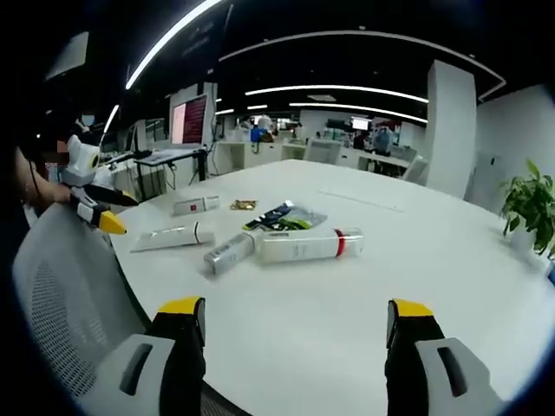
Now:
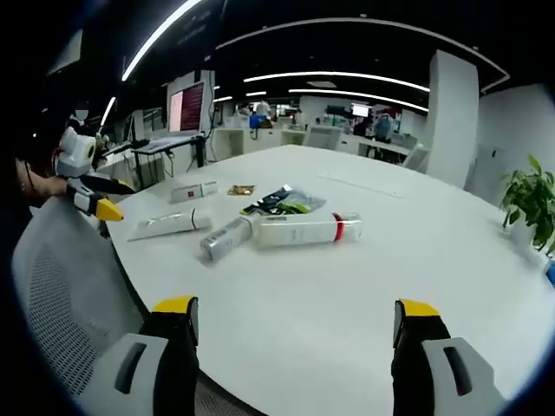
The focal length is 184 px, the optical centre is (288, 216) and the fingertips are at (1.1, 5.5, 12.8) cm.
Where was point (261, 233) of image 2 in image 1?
[264, 249]
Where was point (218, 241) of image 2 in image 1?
[221, 256]
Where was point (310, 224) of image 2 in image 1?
[312, 239]
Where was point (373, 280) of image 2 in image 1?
[374, 294]
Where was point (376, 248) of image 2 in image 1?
[377, 262]
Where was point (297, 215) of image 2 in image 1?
[299, 231]
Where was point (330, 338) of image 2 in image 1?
[331, 350]
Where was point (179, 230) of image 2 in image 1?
[183, 244]
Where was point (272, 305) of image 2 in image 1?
[275, 319]
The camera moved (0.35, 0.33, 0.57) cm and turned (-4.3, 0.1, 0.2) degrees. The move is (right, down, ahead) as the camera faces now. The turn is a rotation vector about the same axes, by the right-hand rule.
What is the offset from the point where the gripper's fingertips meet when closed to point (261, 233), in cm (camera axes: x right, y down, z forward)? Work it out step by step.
In image 1: (264, 249)
Lens distortion: small
With the camera's turn undone = (264, 249) rotated by (4.3, -0.1, -0.2) degrees = (264, 235)
Shift in x = 264 - 261 = 3 px, too small to triangulate
Depth ~ 26.2 cm
Right of the camera = (x - centre x) * depth / focal length = (261 - 288) * 26.2 / 184 = -3.8 cm
Down from the camera = (y - centre y) * depth / focal length = (233 - 216) * 26.2 / 184 = 2.4 cm
From the fingertips = (right, down, depth) - fingertips = (-3.8, 2.4, 26.2) - (1.1, 5.5, 12.8) = (-4.9, -3.1, 13.4) cm
Between the fingers? no
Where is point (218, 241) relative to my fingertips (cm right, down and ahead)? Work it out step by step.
In image 1: (221, 256)
Lens distortion: small
With the camera's turn undone = (221, 256) rotated by (4.3, -0.1, -0.2) degrees = (222, 242)
Shift in x = 222 - 218 = 4 px, too small to triangulate
Depth ~ 23.9 cm
Right of the camera ~ -9.7 cm
Down from the camera ~ 3.4 cm
From the fingertips = (right, down, depth) - fingertips = (-9.7, 3.4, 23.9) - (1.1, 5.5, 12.8) = (-10.8, -2.1, 11.1) cm
Between the fingers? no
